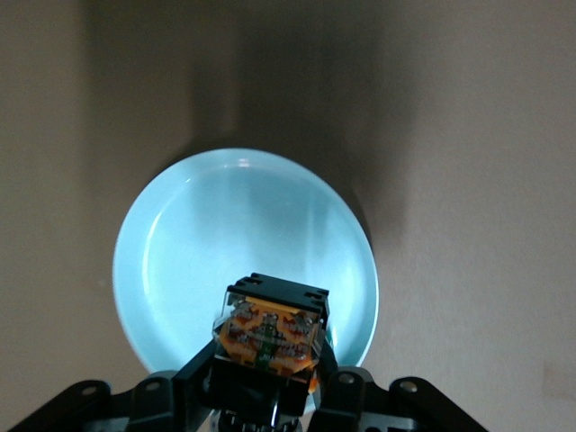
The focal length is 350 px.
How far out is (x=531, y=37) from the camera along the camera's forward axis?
19.1 centimetres

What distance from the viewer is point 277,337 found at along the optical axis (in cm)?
11.3

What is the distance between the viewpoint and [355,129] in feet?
0.716

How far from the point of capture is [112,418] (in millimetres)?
101

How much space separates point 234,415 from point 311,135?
0.545 ft

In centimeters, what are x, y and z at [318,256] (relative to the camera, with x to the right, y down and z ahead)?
(1.8, 2.4, 23.0)

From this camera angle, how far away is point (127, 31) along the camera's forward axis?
0.793 feet

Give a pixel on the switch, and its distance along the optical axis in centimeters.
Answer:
(267, 332), 11.5 centimeters

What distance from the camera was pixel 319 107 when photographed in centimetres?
22.1

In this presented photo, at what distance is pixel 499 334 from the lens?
214 millimetres

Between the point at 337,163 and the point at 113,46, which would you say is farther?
the point at 113,46

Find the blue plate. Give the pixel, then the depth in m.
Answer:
(181, 244), 0.251 m

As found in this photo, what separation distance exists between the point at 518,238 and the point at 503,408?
11.0 cm

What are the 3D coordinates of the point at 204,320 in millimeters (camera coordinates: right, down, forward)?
(-63, 74, 255)

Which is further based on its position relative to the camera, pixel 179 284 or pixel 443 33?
pixel 179 284

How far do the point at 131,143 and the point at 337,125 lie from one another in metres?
0.149

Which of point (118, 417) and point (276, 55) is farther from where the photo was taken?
point (276, 55)

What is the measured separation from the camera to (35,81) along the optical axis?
0.263m

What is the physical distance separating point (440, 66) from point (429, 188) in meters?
0.071
